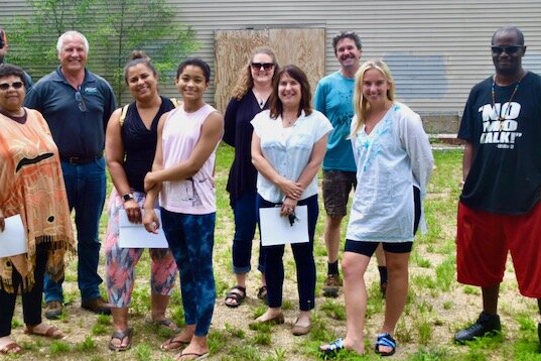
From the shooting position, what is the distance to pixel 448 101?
48.2 feet

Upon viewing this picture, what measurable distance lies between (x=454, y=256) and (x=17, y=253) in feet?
12.8

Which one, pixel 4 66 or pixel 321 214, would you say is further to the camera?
pixel 321 214

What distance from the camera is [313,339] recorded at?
14.3 feet

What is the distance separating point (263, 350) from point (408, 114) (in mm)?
1639

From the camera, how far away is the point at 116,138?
4.13 metres

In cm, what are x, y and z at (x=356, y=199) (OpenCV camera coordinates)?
(50, 11, 410)

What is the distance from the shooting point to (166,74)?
14.5 meters

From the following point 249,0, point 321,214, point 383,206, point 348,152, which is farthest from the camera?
point 249,0

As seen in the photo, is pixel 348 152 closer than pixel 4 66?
No

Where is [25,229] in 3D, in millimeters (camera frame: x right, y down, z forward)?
(-1437, 287, 4021)

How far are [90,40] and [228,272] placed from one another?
33.6ft

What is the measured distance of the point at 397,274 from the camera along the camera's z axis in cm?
409

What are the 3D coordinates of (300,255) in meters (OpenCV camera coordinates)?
(0.19, 0.48, 4.45)

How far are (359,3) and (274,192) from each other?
10869 millimetres

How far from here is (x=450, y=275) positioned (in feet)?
18.5

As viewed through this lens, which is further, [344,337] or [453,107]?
[453,107]

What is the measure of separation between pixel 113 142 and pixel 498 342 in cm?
260

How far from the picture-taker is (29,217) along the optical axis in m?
4.04

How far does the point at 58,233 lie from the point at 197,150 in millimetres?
1033

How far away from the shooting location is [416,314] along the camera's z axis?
4.84 metres

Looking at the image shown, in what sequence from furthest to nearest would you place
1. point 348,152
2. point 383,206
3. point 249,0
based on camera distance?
point 249,0
point 348,152
point 383,206

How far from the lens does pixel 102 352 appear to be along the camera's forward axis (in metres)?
4.13
